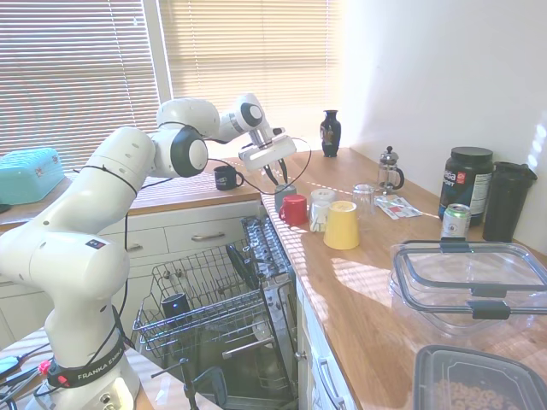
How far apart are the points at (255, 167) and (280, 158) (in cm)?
9.9
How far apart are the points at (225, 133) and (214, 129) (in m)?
0.21
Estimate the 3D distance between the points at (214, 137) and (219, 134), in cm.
2.3
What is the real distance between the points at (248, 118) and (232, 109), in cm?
6.6
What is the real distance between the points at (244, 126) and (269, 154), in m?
0.16
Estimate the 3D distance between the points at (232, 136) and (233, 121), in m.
0.06
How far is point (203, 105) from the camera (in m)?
0.87
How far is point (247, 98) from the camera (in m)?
1.14
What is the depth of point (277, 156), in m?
1.20
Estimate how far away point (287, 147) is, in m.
1.19
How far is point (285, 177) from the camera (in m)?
1.22
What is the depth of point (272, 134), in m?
1.17
